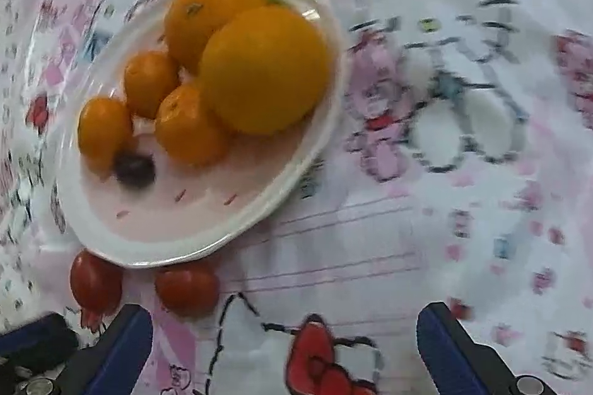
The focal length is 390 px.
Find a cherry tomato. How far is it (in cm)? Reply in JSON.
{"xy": [185, 287], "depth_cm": 17.3}
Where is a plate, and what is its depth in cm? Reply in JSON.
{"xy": [189, 213], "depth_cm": 20.4}
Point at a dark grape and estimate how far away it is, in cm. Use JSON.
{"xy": [133, 168], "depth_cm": 21.3}
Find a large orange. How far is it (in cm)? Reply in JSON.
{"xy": [266, 68], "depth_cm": 15.2}
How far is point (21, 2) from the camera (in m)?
0.355
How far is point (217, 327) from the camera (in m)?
0.182
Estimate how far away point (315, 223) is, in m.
0.167
